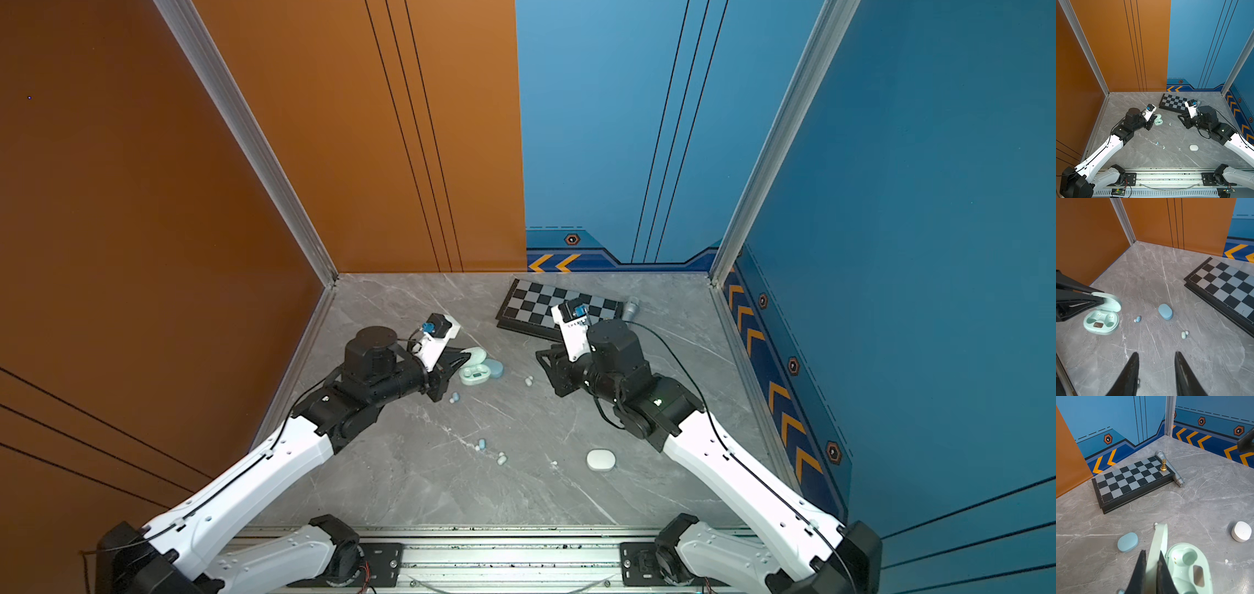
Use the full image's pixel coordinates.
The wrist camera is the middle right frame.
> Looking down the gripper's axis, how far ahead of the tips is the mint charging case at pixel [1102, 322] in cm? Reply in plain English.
Something like 8.9 cm.
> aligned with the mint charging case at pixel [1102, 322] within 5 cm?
No.
